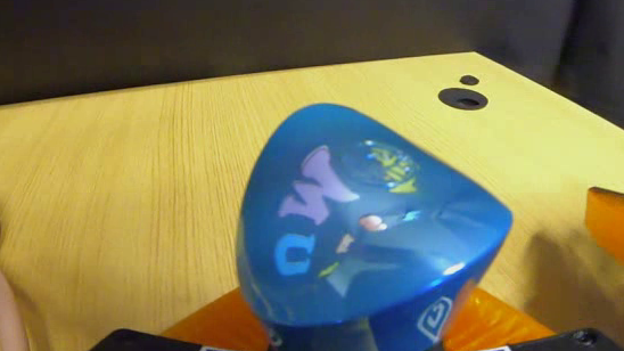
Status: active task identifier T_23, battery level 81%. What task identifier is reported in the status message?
The reported task identifier is T_23.
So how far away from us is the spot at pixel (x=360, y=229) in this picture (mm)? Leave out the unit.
66
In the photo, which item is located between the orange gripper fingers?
A shiny blue object
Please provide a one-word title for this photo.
Grasp
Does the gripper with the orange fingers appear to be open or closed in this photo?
The gripper appears to be closed around an object.
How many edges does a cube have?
A cube has twelve edges.
